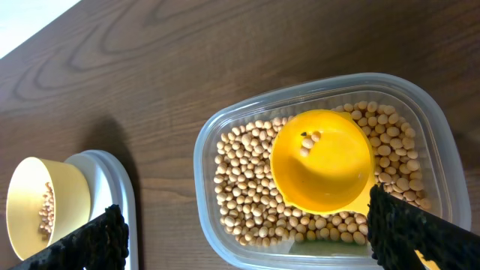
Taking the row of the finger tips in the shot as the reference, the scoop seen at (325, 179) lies above it.
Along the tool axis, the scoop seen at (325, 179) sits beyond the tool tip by 7.2 centimetres.
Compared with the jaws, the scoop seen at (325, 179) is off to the right.
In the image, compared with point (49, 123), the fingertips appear lower.
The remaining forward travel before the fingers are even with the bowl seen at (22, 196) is 17.5 centimetres.
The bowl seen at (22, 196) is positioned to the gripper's left.
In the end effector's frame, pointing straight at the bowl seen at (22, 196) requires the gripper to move down.
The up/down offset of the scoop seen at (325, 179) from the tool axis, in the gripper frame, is 3.0 centimetres down.
